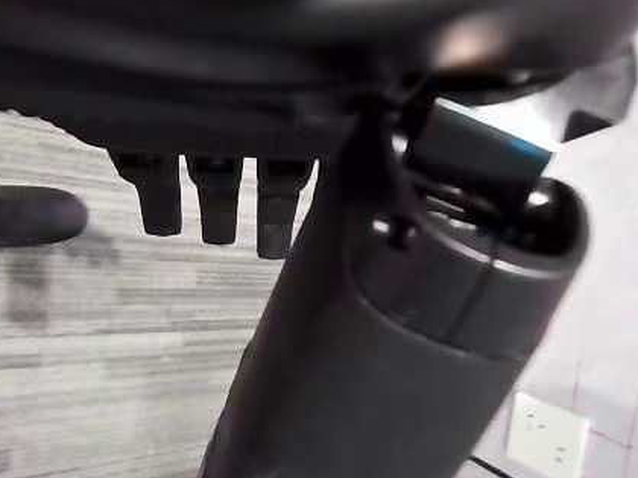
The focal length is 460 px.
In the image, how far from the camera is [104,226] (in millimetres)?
597

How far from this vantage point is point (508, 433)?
0.624 m

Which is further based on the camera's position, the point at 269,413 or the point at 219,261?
the point at 219,261

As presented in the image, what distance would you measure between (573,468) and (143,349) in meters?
0.569

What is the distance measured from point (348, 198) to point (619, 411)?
1.952ft

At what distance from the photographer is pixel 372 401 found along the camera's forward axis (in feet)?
0.200

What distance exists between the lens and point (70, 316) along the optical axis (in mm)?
579

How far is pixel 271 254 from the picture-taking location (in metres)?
0.175

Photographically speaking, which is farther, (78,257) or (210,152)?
(78,257)

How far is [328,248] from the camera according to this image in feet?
0.204

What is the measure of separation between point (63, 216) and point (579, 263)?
622 mm

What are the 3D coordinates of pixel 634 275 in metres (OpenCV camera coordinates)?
(0.339, 0.040, 0.523)

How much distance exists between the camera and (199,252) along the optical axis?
2.231ft

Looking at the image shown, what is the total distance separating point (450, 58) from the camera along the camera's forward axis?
51 millimetres

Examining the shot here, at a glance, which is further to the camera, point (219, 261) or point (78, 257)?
point (219, 261)

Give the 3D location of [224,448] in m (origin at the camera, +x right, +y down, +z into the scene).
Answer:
(-0.017, 0.037, 0.078)

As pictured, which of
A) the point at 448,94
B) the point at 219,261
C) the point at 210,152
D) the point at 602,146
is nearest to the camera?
the point at 448,94

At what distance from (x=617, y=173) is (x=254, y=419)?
0.594m

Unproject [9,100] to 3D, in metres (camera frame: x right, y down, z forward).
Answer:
(-0.041, -0.018, 0.058)

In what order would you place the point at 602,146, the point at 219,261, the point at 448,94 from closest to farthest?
the point at 448,94
the point at 602,146
the point at 219,261

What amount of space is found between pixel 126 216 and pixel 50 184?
0.101m

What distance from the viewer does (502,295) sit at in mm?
53
